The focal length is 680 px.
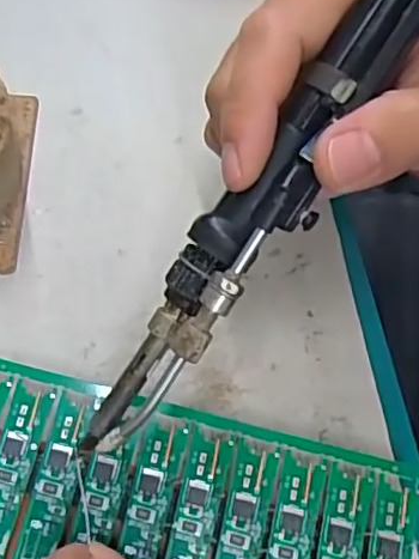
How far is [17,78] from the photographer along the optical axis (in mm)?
312

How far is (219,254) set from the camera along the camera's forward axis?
21.7 centimetres

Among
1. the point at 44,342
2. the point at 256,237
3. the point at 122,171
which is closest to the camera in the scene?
the point at 256,237

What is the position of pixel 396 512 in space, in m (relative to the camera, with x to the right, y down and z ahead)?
(0.065, 0.082, 0.242)

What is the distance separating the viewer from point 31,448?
0.239m

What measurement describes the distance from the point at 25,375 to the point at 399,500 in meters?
0.141

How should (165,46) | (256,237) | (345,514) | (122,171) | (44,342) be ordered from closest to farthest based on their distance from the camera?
(256,237), (345,514), (44,342), (122,171), (165,46)

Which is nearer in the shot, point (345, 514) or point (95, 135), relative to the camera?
point (345, 514)

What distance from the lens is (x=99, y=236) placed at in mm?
289

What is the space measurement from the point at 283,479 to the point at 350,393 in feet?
0.161

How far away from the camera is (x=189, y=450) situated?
0.244 m

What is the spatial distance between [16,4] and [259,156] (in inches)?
7.55

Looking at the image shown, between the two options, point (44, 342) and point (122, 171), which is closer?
point (44, 342)

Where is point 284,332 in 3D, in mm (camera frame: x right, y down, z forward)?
(30, 22, 281)

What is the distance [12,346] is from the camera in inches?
10.54

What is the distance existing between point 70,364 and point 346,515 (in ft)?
0.384

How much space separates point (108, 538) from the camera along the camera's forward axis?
0.231 metres

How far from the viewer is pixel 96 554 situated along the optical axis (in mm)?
204

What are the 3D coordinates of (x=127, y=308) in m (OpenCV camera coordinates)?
(-0.034, 0.012, 0.276)

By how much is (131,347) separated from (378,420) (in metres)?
0.100

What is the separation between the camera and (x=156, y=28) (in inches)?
13.26

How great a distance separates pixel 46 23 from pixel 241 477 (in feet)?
0.754

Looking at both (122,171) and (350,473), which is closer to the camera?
(350,473)
